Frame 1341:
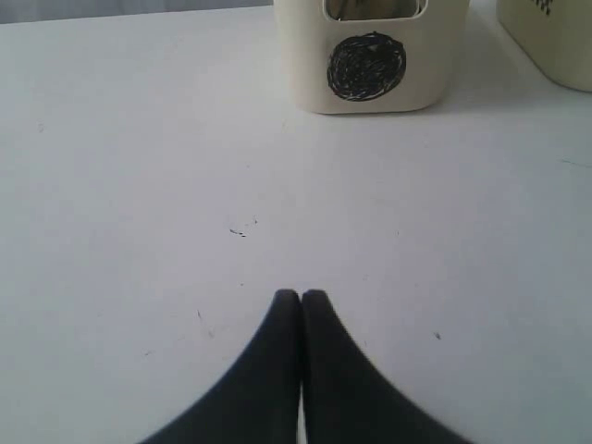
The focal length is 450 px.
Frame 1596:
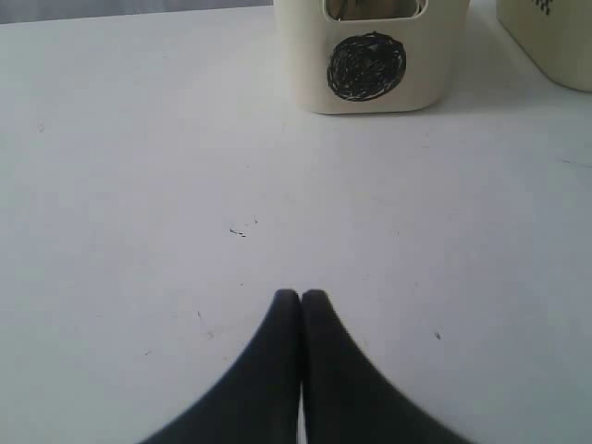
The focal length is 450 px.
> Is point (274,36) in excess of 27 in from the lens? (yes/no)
No.
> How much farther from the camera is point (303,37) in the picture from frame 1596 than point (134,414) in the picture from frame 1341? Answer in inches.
4.8 in.
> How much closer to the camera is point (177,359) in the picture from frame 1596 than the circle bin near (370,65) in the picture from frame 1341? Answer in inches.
5.9 in.
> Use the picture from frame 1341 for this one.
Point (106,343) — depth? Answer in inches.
10.1 in.
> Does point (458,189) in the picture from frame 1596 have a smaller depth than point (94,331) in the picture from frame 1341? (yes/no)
No.
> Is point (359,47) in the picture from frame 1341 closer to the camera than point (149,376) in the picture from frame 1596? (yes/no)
No.
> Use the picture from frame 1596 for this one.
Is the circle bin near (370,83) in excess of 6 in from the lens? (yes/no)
Yes.
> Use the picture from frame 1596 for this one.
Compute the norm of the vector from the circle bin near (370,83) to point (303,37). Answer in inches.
2.6 in.
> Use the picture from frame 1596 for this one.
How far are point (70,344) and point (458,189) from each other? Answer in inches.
10.4 in.
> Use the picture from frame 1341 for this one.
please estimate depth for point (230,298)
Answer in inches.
10.9 in.
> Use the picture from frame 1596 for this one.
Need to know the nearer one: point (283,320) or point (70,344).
Point (283,320).
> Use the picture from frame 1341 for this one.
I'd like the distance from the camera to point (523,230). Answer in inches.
12.1 in.
